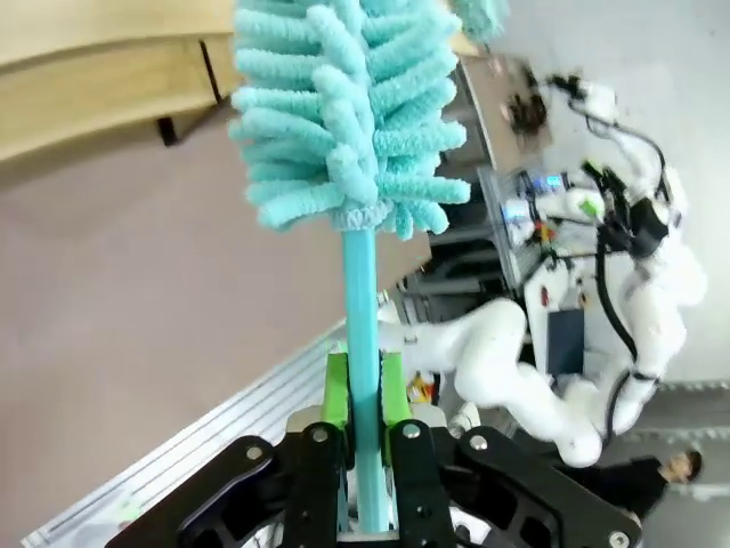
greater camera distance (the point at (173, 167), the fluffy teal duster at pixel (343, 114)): the point at (173, 167)
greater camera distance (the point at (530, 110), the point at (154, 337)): the point at (530, 110)
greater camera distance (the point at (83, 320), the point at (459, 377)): the point at (459, 377)
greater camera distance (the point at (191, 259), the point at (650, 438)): the point at (650, 438)
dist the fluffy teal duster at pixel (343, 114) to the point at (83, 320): 52.3cm
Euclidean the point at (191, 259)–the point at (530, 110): 216.4cm
